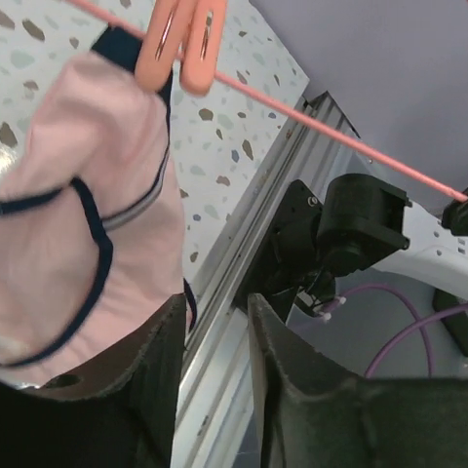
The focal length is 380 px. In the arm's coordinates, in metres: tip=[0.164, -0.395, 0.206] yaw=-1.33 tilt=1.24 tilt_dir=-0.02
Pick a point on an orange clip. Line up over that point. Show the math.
Orange clip: pixel (179, 23)
Spot straight below the gripper: (80, 327)
Offset right in the image ≈ -0.027 m, ignoring height (the point only appears right of the landing spot because of the viewpoint)
Offset up in the image ≈ 0.115 m
Image right, in the arm's axes = (cos(yaw), sin(yaw)) = (cos(-1.33), sin(-1.33)) = (0.238, -0.971)
Image up, in the arm's axes = (-sin(yaw), cos(yaw)) = (0.971, 0.238)
Move = offset right × image right + offset up × image up = -0.027 × (0.238, -0.971) + 0.115 × (0.971, 0.238) = (0.105, 0.054) m
Goal = tip + move = (0.164, -0.395) + (0.105, 0.054) = (0.269, -0.341) m
Distance to move = √(0.105² + 0.054²) = 0.118 m
Lined up to begin with (within 0.02 m)? 0.118 ≥ 0.02, so no
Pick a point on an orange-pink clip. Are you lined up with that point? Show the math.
Orange-pink clip: pixel (201, 49)
Spot straight below the gripper: (80, 327)
Offset right in the image ≈ -0.019 m, ignoring height (the point only appears right of the landing spot because of the viewpoint)
Offset up in the image ≈ 0.104 m
Image right, in the arm's axes = (cos(yaw), sin(yaw)) = (cos(-1.33), sin(-1.33)) = (0.238, -0.971)
Image up, in the arm's axes = (-sin(yaw), cos(yaw)) = (0.971, 0.238)
Move = offset right × image right + offset up × image up = -0.019 × (0.238, -0.971) + 0.104 × (0.971, 0.238) = (0.096, 0.043) m
Goal = tip + move = (0.164, -0.395) + (0.096, 0.043) = (0.260, -0.352) m
Distance to move = √(0.096² + 0.043²) = 0.105 m
Lined up (within 0.02 m)? 0.105 ≥ 0.02, so no
